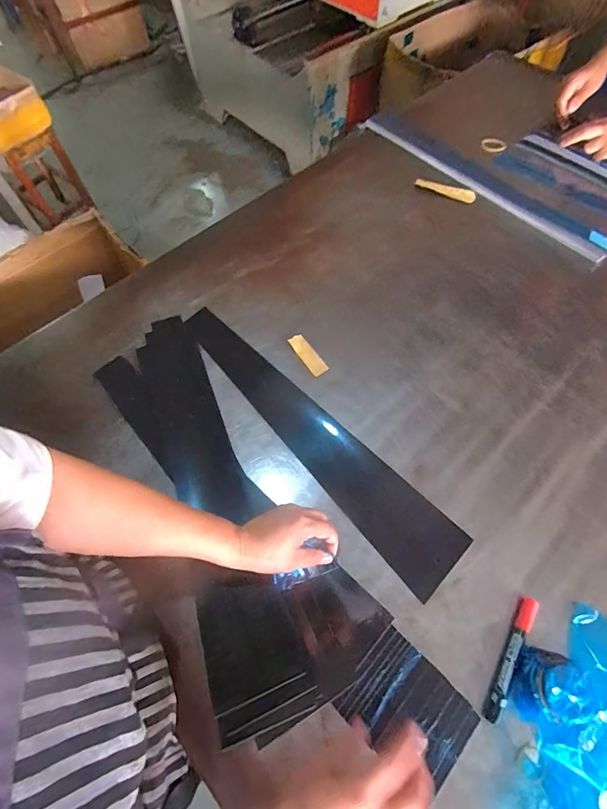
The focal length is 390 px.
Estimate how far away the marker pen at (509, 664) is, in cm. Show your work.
Edges: (530, 597), (489, 722)
True span across the view ≈ 14.9 cm
Span in the image = √((530 − 489)² + (722 − 597)²) = 132 px
Depth = focal length × true span ÷ span in the image = 390 × 14.9 ÷ 132 = 44.0 cm
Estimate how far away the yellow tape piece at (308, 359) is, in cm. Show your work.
Edges: (292, 336), (323, 374)
True span across the view ≈ 7.9 cm
Span in the image = √((323 − 292)² + (374 − 336)²) = 49 px
Depth = focal length × true span ÷ span in the image = 390 × 7.9 ÷ 49 = 62.9 cm
